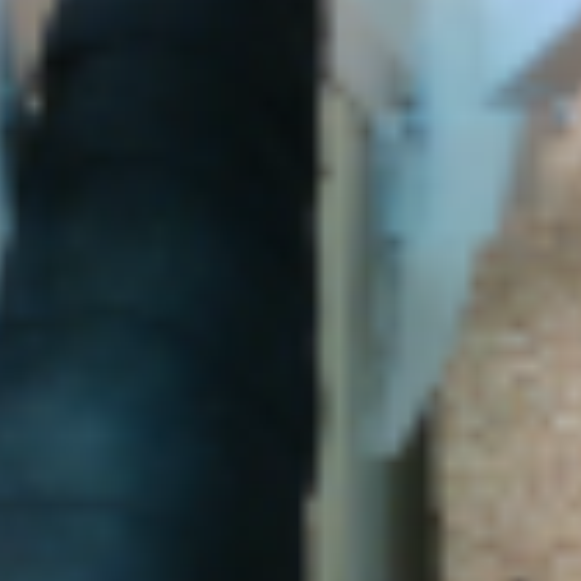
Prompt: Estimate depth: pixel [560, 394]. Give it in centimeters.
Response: 29.3

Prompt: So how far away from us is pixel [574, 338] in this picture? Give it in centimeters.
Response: 29.8

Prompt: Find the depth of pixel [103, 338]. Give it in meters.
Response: 0.136

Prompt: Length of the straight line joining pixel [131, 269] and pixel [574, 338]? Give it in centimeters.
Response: 17.4

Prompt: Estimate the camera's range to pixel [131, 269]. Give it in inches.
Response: 5.5

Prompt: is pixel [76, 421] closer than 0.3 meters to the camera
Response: Yes

